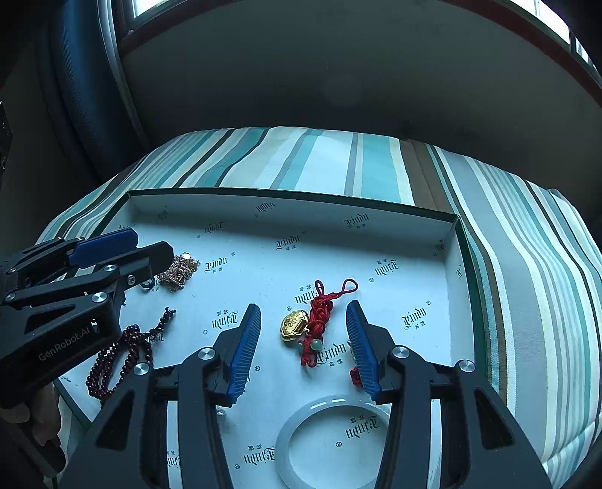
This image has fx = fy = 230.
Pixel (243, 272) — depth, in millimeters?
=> 167 millimeters
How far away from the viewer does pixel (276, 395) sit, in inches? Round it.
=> 4 inches
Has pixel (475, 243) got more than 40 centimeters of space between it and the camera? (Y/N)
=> N
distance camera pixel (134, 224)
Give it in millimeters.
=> 217 millimeters
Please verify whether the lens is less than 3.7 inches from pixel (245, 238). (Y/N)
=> N
